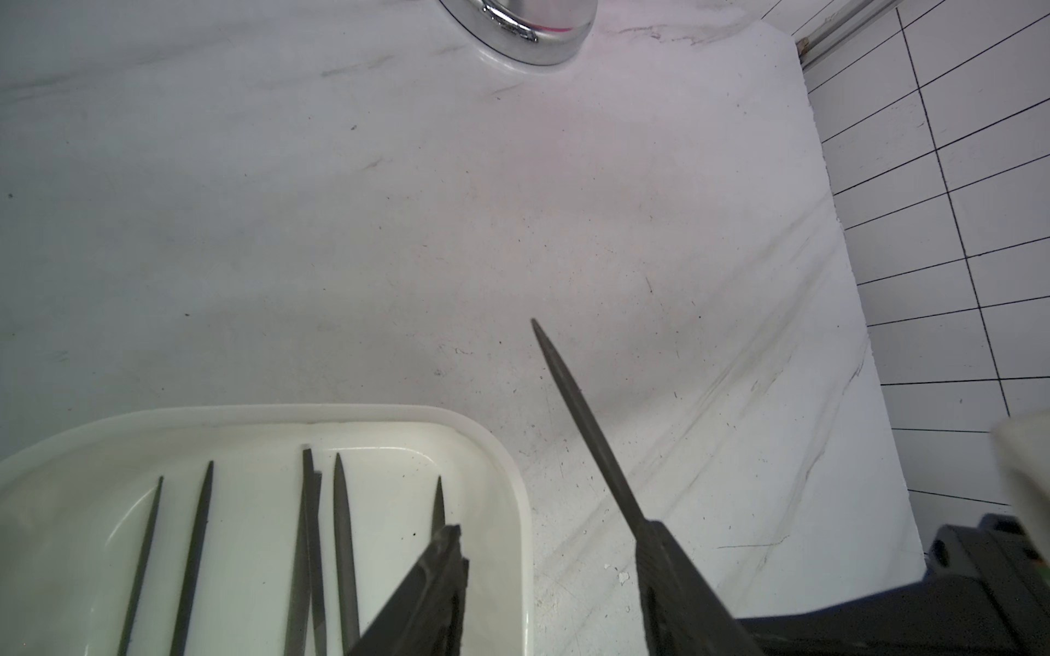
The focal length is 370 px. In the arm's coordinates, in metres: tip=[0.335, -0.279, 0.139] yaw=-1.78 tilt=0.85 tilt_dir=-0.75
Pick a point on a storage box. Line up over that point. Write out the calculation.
Storage box: pixel (340, 410)
Where the gripper would land: (541, 537)
Offset right in the picture ≈ -0.045 m
Offset up in the picture ≈ 0.031 m
Picture right, in the arm's axes = (cos(yaw), sin(yaw)) = (cos(-1.78), sin(-1.78)) = (-0.208, -0.978)
Picture up, in the arm's axes = (-sin(yaw), cos(yaw)) = (0.978, -0.208)
Move = offset right × picture right + offset up × picture up = -0.045 × (-0.208, -0.978) + 0.031 × (0.978, -0.208) = (0.040, 0.038) m
Goal = tip + move = (0.335, -0.279) + (0.040, 0.038) = (0.375, -0.241) m
Distance to move = √(0.040² + 0.038²) = 0.055 m
Lined up already (within 0.02 m)? 0.055 ≥ 0.02, so no
